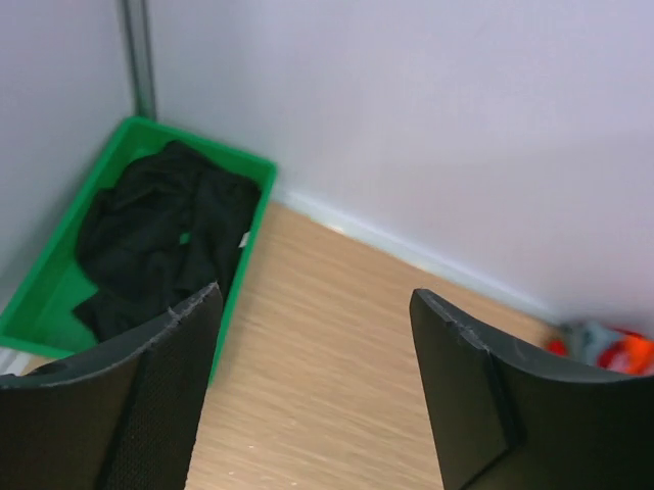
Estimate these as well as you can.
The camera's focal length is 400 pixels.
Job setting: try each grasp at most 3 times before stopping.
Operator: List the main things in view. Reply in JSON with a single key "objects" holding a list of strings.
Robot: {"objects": ["green tray", "black cloth", "red and grey cloth-like item", "wood-look surface", "white wall or panel", "dark gripper fingers"]}
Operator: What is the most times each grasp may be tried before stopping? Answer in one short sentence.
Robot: Each grasp may be tried at most 3 times.
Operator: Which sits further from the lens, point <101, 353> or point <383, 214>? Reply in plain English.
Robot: Point <383, 214> sits farther back.
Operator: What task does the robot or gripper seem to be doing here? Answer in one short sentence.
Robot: It seems to be handling or sorting pieces of cloth on a table.
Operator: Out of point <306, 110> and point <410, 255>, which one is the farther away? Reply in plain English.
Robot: point <410, 255>
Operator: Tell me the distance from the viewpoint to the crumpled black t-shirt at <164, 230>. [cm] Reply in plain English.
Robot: I'd estimate 57.8cm.
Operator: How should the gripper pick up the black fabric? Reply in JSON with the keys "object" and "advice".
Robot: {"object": "black fabric", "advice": "Pinch a raised fold from above, close the fingers gently, and lift slowly so it does not snag on the tray's rim."}
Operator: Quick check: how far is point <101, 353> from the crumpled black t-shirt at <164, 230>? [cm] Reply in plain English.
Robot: Estimated: 52.8cm.
